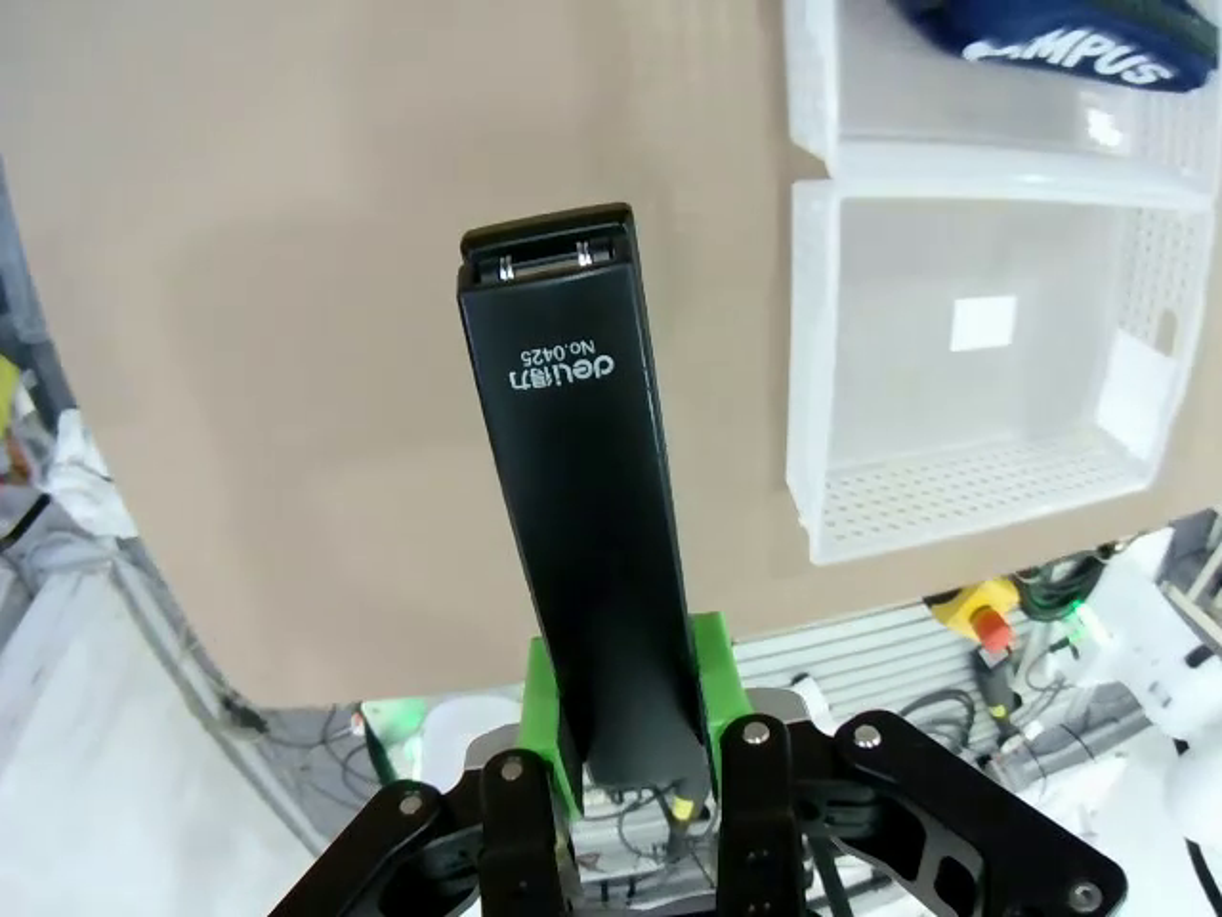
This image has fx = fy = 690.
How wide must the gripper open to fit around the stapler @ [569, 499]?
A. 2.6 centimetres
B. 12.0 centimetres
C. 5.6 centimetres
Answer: A
